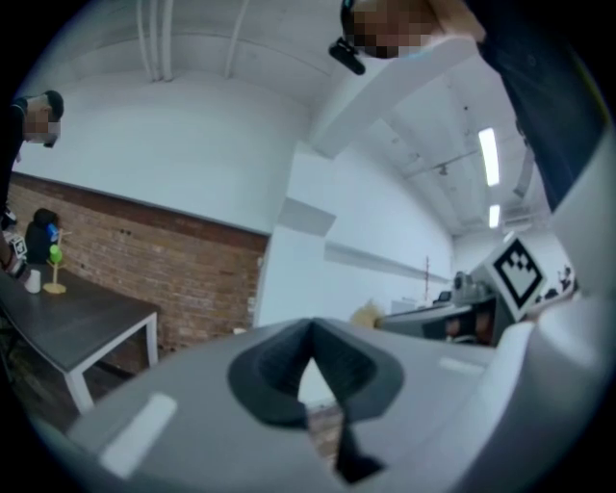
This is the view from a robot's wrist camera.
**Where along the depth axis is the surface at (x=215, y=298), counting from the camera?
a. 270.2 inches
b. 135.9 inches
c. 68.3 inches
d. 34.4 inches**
d

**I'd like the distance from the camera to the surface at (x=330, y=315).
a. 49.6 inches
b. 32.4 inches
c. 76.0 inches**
a

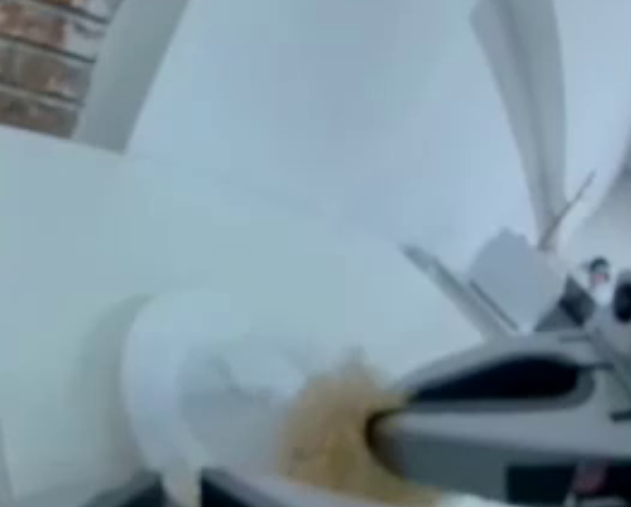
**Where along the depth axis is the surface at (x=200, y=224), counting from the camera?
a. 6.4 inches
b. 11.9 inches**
b

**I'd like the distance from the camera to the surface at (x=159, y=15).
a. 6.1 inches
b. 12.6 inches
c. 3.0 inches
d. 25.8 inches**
b

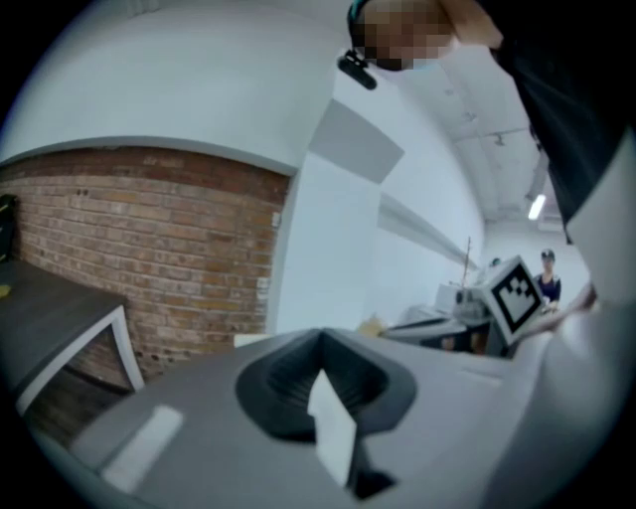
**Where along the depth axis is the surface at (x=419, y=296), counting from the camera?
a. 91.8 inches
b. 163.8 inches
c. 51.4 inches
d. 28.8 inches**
c

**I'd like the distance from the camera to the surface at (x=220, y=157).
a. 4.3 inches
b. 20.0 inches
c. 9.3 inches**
b

